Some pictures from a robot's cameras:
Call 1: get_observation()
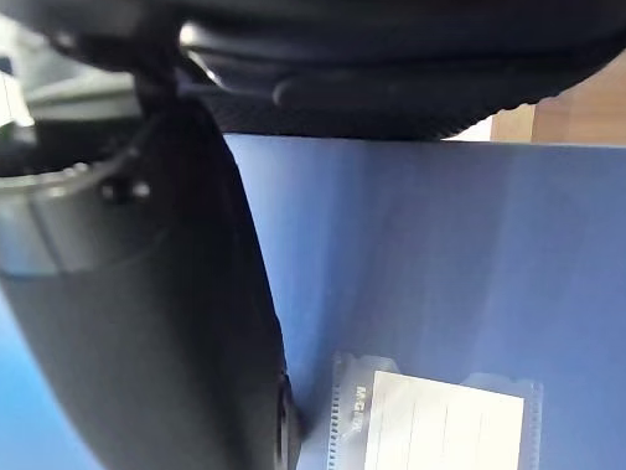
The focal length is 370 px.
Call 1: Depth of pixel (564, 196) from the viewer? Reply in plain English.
Estimated at 8.8 centimeters.

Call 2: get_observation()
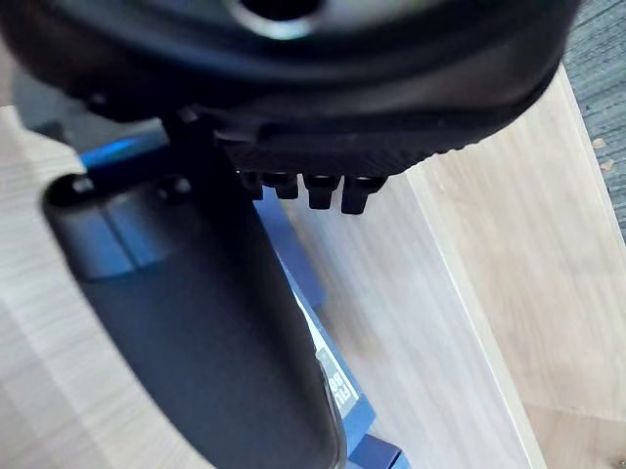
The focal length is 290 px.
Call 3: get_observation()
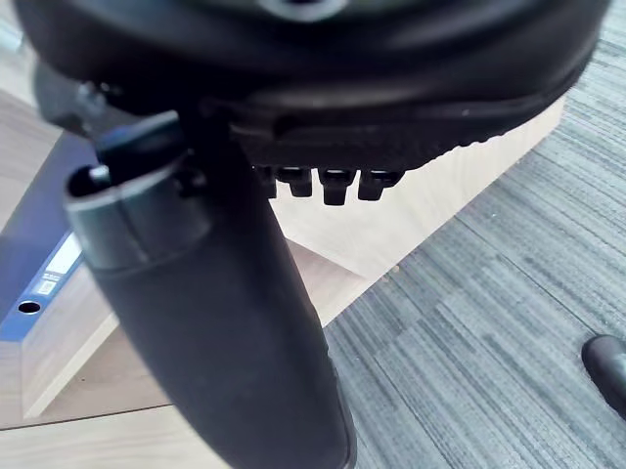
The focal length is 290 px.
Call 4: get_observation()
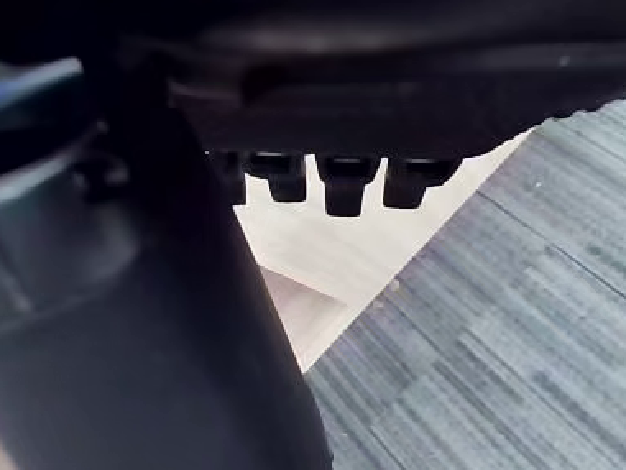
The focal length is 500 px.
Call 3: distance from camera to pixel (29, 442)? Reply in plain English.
The depth is 37.8 centimeters.

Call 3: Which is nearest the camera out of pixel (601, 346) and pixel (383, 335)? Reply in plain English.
The nearer one is pixel (601, 346).

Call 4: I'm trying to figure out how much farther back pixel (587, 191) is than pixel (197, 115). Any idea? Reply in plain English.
Pixel (587, 191) is farther by 53.5 centimeters.

